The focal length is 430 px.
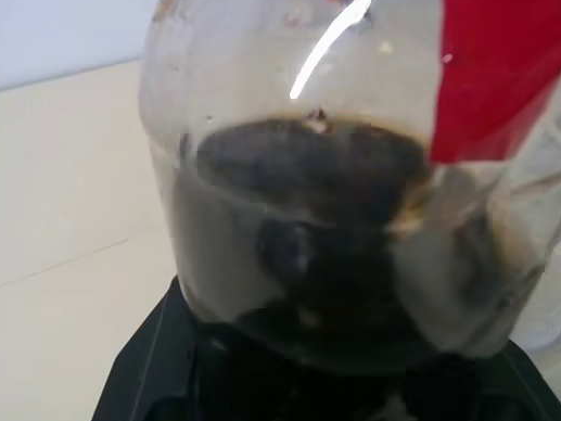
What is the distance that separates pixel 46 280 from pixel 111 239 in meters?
0.044

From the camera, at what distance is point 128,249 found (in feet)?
0.827

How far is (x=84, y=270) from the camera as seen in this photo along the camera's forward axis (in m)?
0.243

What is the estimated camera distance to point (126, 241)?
258 millimetres

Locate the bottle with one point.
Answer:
(355, 177)

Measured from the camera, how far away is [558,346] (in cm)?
17.5

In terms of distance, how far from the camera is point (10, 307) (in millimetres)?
225

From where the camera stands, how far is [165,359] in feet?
0.210

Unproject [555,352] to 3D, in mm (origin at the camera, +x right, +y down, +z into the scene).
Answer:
(111, 57, 173)

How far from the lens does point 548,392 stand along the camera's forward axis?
0.068 metres

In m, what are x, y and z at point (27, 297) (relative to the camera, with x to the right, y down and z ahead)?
(-0.140, 0.049, 0.230)

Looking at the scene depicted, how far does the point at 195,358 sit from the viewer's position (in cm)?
6.6
